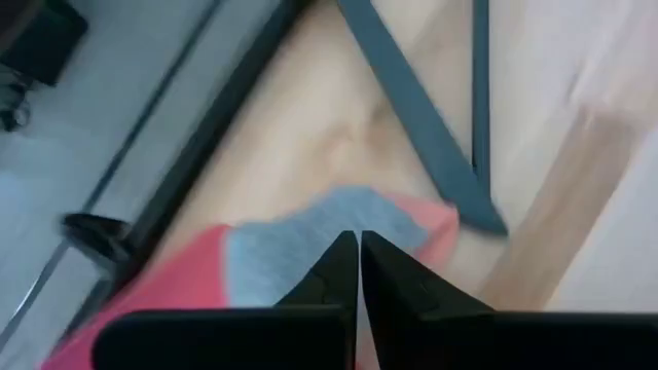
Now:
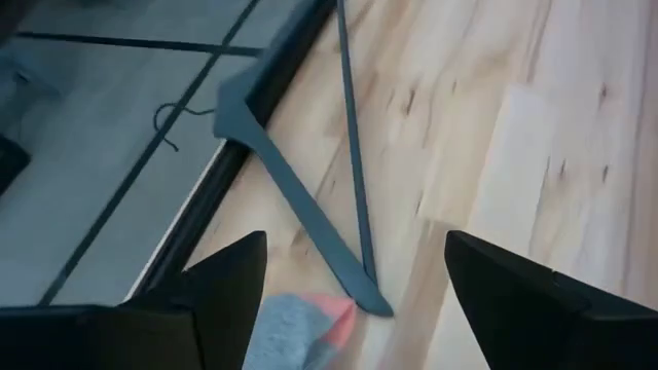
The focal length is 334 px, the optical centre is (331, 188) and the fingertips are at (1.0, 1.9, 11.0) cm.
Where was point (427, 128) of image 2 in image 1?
out of view
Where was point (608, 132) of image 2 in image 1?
out of view
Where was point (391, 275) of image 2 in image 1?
[513, 178]
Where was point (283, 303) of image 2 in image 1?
[357, 200]
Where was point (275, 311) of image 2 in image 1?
[345, 206]
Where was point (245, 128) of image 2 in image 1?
out of view
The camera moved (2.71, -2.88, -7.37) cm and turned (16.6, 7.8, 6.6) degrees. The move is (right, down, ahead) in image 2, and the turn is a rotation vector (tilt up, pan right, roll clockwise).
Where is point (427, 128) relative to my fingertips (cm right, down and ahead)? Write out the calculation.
Same point in image 1: out of view, so can't triangulate
Depth ~ 30.9 cm
Right of the camera = (x - centre x) * depth / focal length = (427 - 331) * 30.9 / 334 = 8.9 cm
Down from the camera = (y - centre y) * depth / focal length = (128 - 188) * 30.9 / 334 = -5.6 cm
Offset = (right, down, depth) - fingertips = (8.9, -5.6, 30.9) - (1.0, 1.9, 11.0) = (7.9, -7.5, 19.9) cm
Between the fingers? no
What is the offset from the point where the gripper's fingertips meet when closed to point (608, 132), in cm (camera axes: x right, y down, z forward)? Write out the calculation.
Same point in image 1: out of view, so can't triangulate
Depth ~ 25.7 cm
Right of the camera ~ 21.6 cm
Down from the camera ~ -4.4 cm
Offset = (right, down, depth) - fingertips = (21.6, -4.4, 25.7) - (1.0, 1.9, 11.0) = (20.6, -6.3, 14.7) cm
Between the fingers? no
